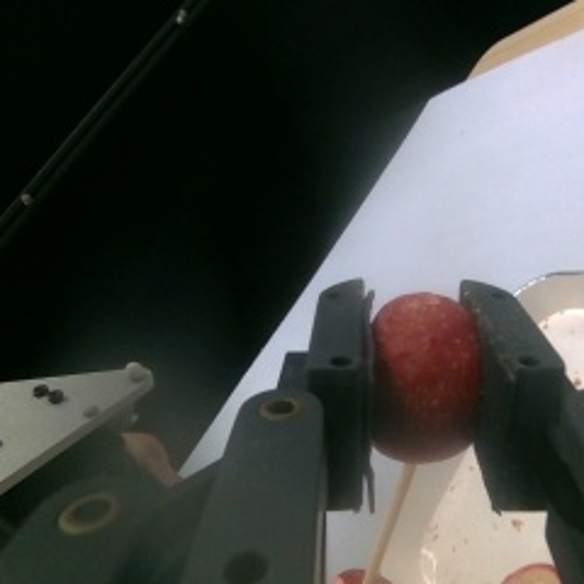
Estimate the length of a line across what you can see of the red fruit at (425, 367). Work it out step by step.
Real size: about 2.9 cm
Edges: (425, 293), (425, 461)
Size in the image = 461 - 293 = 168 px
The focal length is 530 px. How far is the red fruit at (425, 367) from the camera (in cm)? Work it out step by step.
Distance from the camera = focal length * real size / size in the image = 530 * 2.9 / 168 = 9.1 cm
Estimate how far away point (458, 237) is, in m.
0.361
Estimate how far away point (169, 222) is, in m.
1.060
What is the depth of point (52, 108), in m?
0.987
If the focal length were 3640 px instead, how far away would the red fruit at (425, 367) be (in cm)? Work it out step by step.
Distance from the camera = focal length * real size / size in the image = 3640 * 2.9 / 168 = 62.8 cm
